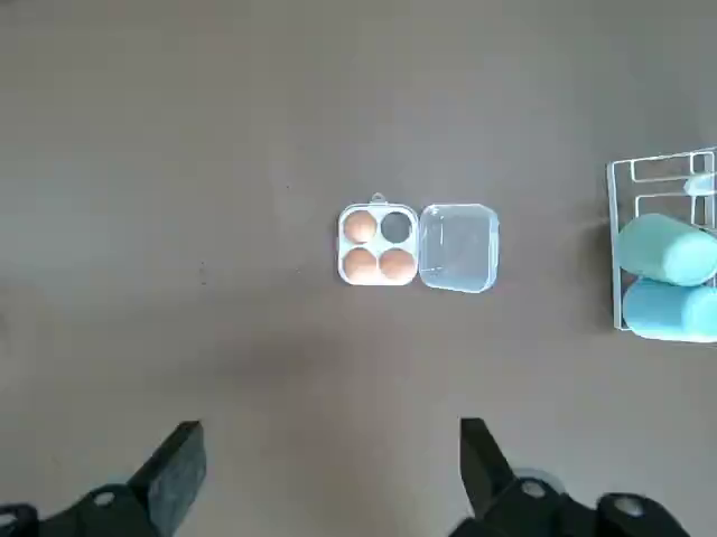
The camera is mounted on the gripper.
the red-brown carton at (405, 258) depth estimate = Not in this picture
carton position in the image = (417, 247)
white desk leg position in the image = Not in the image
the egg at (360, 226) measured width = 39 mm
